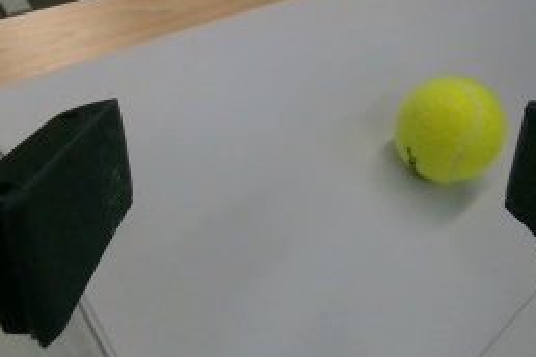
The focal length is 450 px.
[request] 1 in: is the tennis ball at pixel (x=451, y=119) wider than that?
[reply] yes
